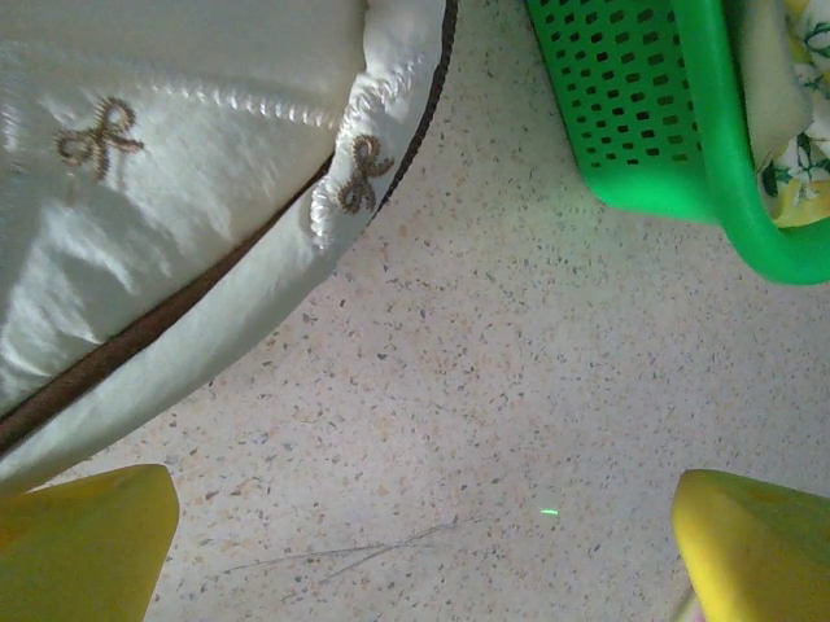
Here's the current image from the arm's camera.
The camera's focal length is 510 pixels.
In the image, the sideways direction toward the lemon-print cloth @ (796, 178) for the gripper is right.
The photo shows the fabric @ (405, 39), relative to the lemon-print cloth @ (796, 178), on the left.
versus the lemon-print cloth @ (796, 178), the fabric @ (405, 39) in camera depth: closer
